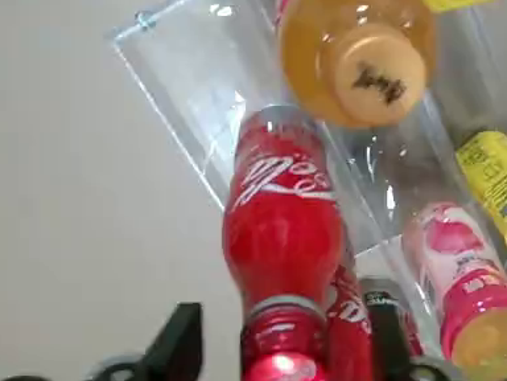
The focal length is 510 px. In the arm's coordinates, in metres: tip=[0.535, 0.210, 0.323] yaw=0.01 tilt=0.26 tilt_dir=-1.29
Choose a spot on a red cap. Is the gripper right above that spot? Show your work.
Red cap: at (283, 339)
Spot straight below the gripper: (289, 327)
Offset right in the image ≈ -0.002 m
Offset up in the image ≈ -0.001 m
Image right, in the arm's axes = (cos(yaw), sin(yaw)) = (cos(0.01), sin(0.01)) = (1.000, 0.010)
Image up, in the arm's axes = (-sin(yaw), cos(yaw)) = (-0.010, 1.000)
Move = offset right × image right + offset up × image up = -0.002 × (1.000, 0.010) + (-0.001) × (-0.010, 1.000) = (-0.002, -0.001) m
Target = tip + move = (0.535, 0.210) + (-0.002, -0.001) = (0.533, 0.209) m
Distance to move = √((-0.002)² + (-0.001)²) = 0.002 m
Lined up (within 0.02 m)? 0.002 < 0.02, so yes
